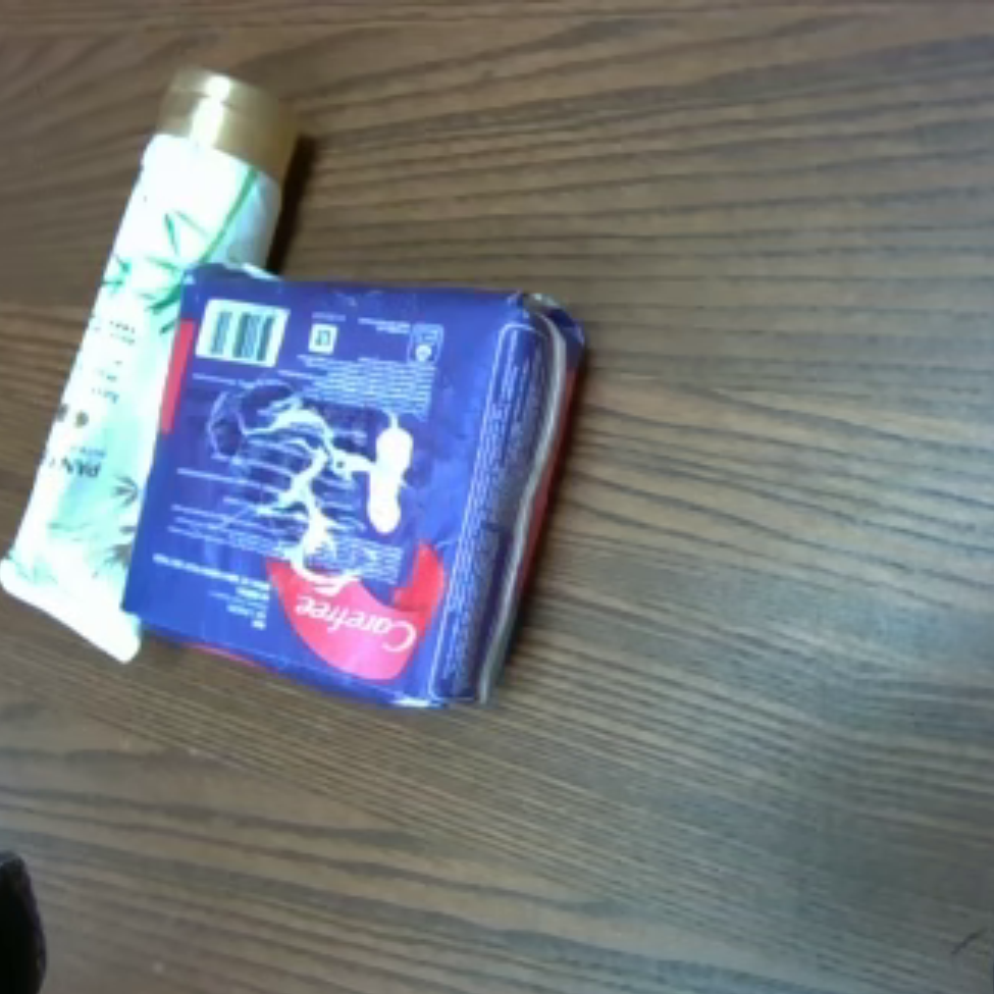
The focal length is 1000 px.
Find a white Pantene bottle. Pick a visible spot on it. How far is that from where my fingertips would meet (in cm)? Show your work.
Where the fingertips would meet: pixel (512, 910), depth: about 9.5 cm
White Pantene bottle: pixel (200, 215), depth: about 34.0 cm
Ahead = object depth - fingertip depth = 34.0 - 9.5 = 24.5 cm
Right of the fingertips: about -10.8 cm
Down from the fingertips: about -14.8 cm
Distance = sqrt(ahead^2 + right^2 + down^2) = sqrt(24.5^2 + (-10.8)^2 + (-14.8)^2) = 30.6 cm
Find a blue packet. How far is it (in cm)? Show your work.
Location: (362, 399)
Opposite edges: (313, 682), (389, 289)
Size in the image = sqrt((389 - 313)^2 + (682 - 289)^2) = 400 px
True size: about 11.8 cm
Depth = focal length * true size / size in the image = 1000 * 11.8 / 400 = 29.5 cm
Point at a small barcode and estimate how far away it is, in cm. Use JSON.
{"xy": [240, 334], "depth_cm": 30.9}
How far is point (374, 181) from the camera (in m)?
0.37
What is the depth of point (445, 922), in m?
0.33
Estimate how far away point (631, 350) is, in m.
0.32
